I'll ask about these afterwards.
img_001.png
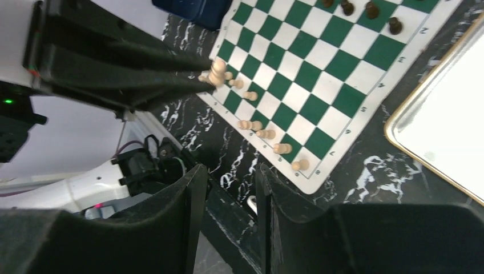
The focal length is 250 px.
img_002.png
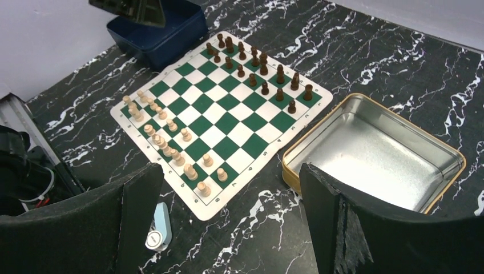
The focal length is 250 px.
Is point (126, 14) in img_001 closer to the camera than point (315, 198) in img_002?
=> No
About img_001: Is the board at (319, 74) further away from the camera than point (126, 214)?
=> Yes
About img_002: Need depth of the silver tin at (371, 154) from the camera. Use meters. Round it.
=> 0.40 meters
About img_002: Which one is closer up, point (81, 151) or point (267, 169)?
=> Point (267, 169)
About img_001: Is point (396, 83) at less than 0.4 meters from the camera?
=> Yes
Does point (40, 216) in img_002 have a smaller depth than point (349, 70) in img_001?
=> Yes
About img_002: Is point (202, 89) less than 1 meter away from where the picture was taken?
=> Yes
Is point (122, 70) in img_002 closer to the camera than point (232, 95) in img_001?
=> No
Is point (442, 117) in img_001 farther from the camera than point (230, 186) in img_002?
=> No
